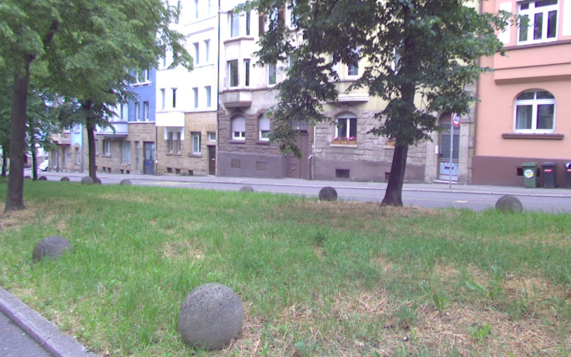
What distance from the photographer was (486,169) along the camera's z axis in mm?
16721

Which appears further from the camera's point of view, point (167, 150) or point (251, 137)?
point (167, 150)

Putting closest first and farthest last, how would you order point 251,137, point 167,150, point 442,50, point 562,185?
1. point 442,50
2. point 562,185
3. point 251,137
4. point 167,150

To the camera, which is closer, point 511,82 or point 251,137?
point 511,82

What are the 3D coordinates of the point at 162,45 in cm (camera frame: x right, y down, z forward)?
(-331, -351, 1178)

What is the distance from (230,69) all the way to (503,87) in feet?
54.2

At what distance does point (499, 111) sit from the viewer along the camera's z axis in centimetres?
1631

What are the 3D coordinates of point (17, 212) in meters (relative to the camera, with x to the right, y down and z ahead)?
(-4.31, 0.53, 7.28)

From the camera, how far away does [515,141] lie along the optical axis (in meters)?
16.0

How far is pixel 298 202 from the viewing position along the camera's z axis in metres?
7.27

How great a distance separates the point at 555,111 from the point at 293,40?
39.4 ft

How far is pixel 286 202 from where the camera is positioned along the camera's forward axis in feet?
24.3

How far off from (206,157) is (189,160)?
199cm

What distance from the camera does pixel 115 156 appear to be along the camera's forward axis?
131 feet

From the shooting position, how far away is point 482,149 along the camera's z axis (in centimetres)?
1688

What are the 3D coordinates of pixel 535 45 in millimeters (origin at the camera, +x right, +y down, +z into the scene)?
(9144, -4709, 15091)

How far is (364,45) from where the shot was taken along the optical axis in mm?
7092

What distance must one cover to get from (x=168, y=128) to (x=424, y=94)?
2908cm

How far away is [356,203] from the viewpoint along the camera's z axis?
7.24m

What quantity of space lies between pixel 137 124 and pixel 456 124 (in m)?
27.7

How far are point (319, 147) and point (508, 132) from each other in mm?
9556

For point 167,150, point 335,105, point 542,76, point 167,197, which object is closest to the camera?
point 167,197

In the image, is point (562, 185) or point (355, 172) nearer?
point (562, 185)
